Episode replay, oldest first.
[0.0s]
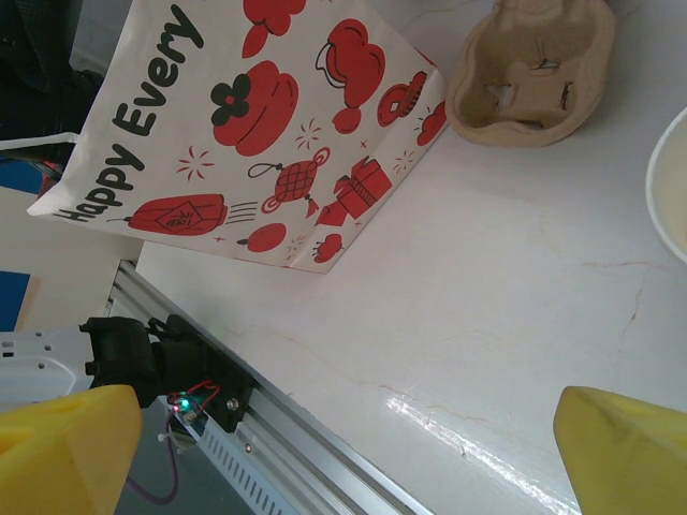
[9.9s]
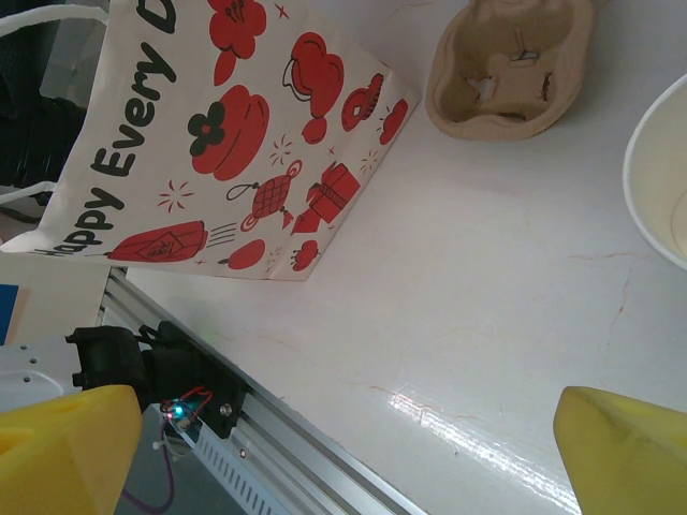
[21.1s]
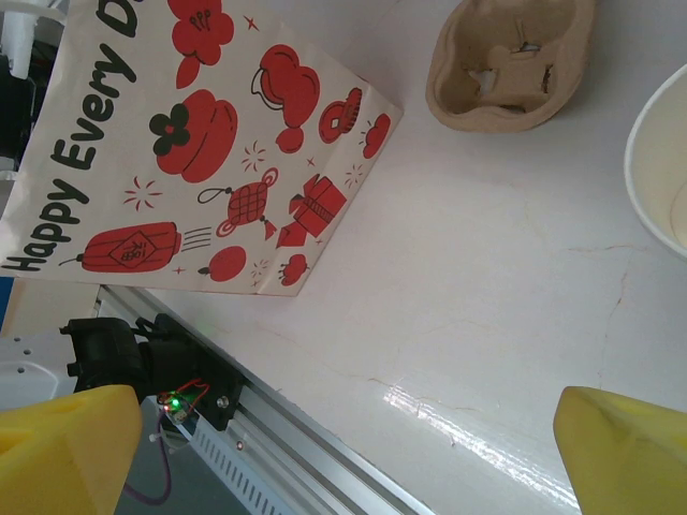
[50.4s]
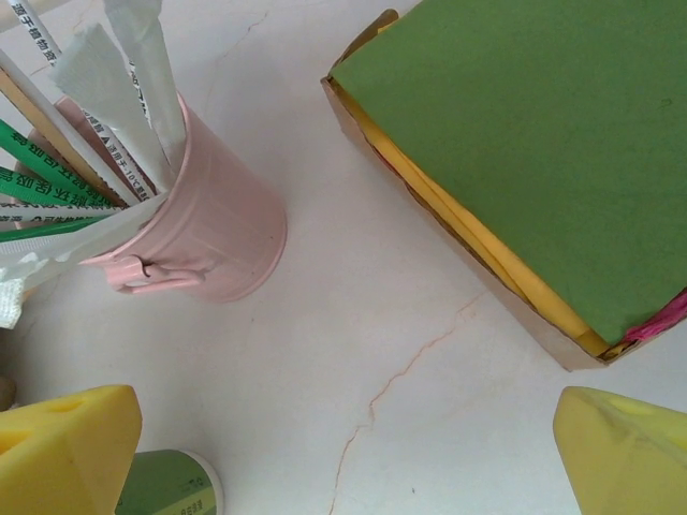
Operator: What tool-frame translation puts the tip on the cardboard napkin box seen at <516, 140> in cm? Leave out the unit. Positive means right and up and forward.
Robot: (+8.4, +3.1, +14.4)
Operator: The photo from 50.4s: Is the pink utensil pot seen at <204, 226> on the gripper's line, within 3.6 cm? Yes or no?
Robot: no
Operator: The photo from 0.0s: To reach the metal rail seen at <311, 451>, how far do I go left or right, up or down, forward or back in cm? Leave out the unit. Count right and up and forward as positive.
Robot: (-3.2, -28.0, +21.1)
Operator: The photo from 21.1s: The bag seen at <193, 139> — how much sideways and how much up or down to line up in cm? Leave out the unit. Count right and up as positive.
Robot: (-9.4, +2.1)
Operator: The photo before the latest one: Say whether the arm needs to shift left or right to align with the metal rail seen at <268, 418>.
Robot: left
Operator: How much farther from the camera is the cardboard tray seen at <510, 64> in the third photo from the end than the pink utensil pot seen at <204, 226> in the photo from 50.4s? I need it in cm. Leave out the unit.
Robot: 12.0
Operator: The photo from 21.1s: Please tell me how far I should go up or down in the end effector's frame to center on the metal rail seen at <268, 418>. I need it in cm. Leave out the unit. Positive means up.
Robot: -27.6
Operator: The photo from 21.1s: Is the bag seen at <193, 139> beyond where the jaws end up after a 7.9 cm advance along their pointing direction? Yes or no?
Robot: yes
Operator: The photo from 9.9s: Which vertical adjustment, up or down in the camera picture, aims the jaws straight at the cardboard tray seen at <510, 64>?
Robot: up
